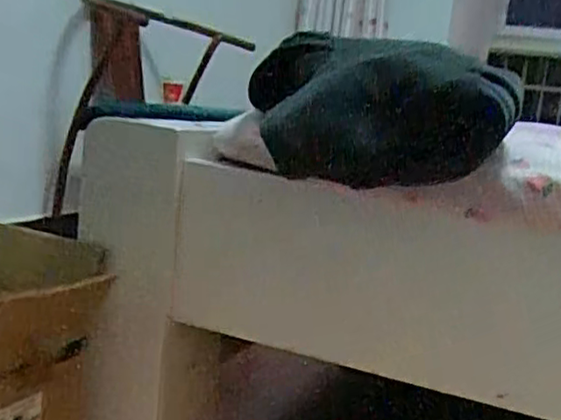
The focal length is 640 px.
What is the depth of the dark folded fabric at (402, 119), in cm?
59.4
